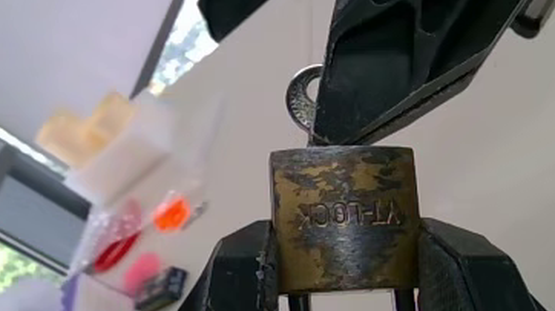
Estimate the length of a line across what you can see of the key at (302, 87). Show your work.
Actual size ≈ 1.1 cm
Edges: (297, 124), (305, 68)
Size in pixels = √((305 − 297)² + (124 − 68)²) = 57 px
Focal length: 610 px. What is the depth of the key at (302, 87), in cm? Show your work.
Distance from the camera = focal length × actual size ÷ size in pixels = 610 × 1.1 ÷ 57 = 11.8 cm
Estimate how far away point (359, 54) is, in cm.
10.4
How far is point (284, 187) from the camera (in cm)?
10.0
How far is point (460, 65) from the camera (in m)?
0.103
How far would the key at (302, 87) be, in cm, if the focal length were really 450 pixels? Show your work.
Distance from the camera = focal length × actual size ÷ size in pixels = 450 × 1.1 ÷ 57 = 8.7 cm
